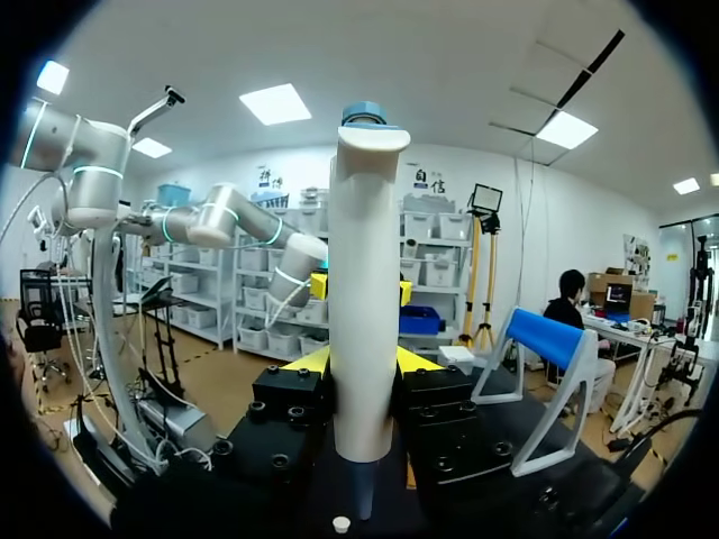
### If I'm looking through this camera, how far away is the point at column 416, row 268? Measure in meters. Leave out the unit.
1.957

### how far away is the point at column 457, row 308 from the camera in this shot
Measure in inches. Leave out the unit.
93.4

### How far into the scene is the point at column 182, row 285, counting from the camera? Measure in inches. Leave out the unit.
95.2

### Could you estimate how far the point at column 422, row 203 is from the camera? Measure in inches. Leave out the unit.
100.2

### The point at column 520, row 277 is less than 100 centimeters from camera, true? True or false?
false

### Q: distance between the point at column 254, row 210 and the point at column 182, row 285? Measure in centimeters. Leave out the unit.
271.8

